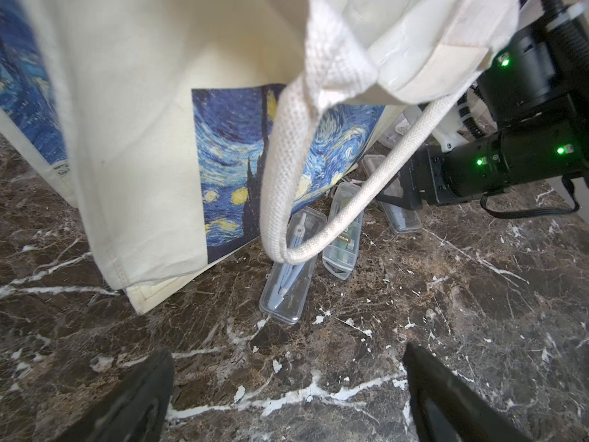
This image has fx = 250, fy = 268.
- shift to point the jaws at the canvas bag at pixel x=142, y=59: left: 51 millimetres; up: 96 millimetres
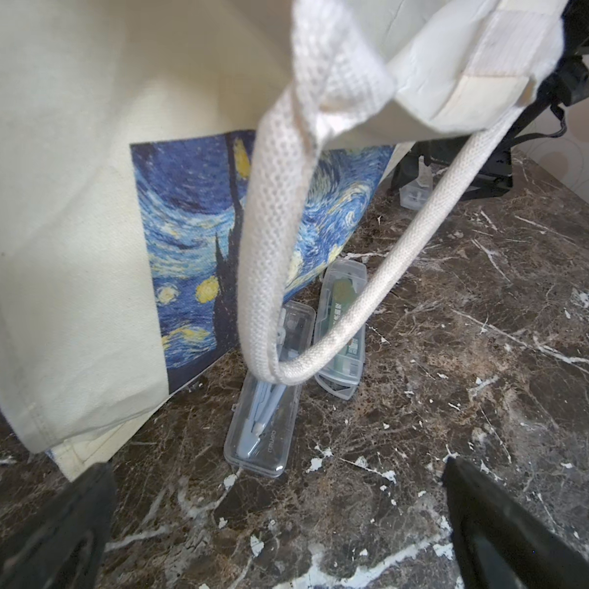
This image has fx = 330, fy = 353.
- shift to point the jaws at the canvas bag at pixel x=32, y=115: left: 58 millimetres; up: 88 millimetres
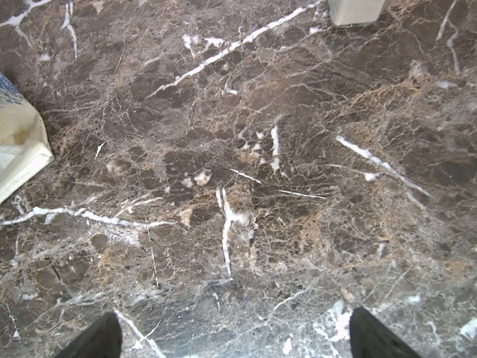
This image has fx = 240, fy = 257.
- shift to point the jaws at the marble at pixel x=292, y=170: right: 50 millimetres; up: 8 millimetres
